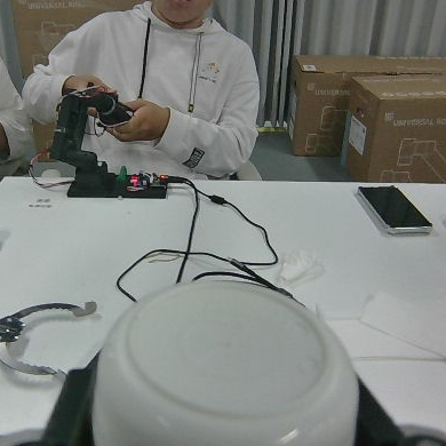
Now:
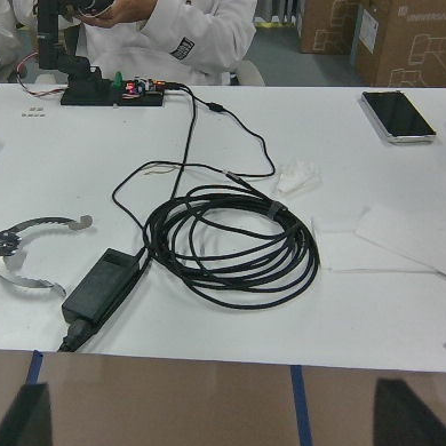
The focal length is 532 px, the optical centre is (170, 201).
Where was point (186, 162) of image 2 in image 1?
[190, 251]
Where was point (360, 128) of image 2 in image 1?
[358, 220]
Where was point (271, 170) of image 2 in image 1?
[274, 259]
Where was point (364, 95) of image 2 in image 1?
[360, 189]
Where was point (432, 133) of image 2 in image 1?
[428, 224]
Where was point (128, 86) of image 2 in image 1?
[133, 179]
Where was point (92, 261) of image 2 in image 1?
[95, 348]
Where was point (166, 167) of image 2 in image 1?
[170, 255]
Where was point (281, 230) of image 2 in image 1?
hidden
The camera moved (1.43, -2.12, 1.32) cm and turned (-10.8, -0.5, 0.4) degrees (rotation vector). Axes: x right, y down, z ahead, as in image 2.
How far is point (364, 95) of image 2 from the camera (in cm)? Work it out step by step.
Same point in image 1: (360, 189)
Lens distortion: small
Without the rotation = (360, 189) rotated by (10.8, 0.5, -0.4) degrees = (369, 85)
Parallax in y = 85 - 95 = -10 px
Pixels from centre = 85 - 201 = -116 px
Depth = (focal length × move down - pixels from centre × move ahead) / parallax = (532 × (-2.12) - (-116) × 1.32) / (-10) = (-1127.84 - (-153.12)) / (-10) = -974.72 / (-10) = 97.5 cm
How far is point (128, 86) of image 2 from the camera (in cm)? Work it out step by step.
Same point in image 1: (133, 179)
Lens distortion: small
Without the rotation = (133, 179) rotated by (10.8, 0.5, -0.4) degrees = (136, 77)
Parallax in y = 77 - 86 = -9 px, too small to triangulate
Estimated depth ≈ 103.4 cm
